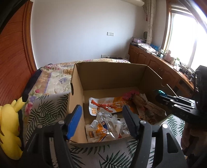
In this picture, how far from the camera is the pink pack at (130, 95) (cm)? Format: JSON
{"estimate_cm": 30}
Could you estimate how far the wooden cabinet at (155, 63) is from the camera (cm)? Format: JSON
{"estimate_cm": 123}
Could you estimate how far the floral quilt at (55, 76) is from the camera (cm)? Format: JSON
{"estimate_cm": 80}
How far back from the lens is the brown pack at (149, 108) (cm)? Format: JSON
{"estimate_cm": 22}
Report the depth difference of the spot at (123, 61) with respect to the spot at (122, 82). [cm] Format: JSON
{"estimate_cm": 95}
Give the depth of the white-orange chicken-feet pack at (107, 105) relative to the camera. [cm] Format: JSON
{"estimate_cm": 26}
